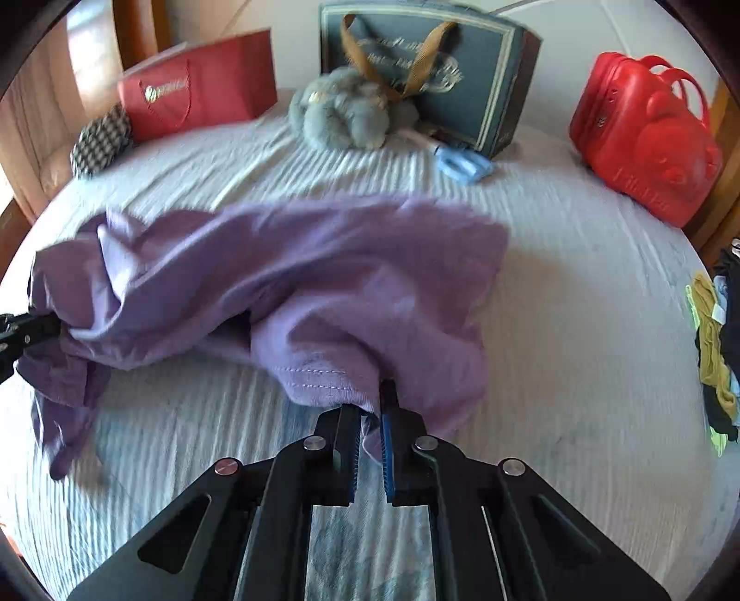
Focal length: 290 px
What's the depth of the point at <338, 127> in this frame? I need it in centimetres. Number only. Answer: 24.9
Depth to the point at <250, 260>, please. I need it in centimetres. Number only. Answer: 13.3
Estimate the distance between the camera and the point at <507, 87>. I need it in centimetres. Number only. Answer: 19.8
Give me the depth of the point at <567, 334>. I need it in centimetres. Number only. Answer: 17.4
I need the actual distance from the point at <567, 334> to the point at <270, 121>, not the on-screen one. I need it in centimetres. Number only. Answer: 43.9
From this vantage point, how far off is the point at <270, 121>? I need it in centimetres. Number only. Answer: 32.5
Does the gap between the lens and the point at <510, 468> exceed 3 cm? Answer: yes
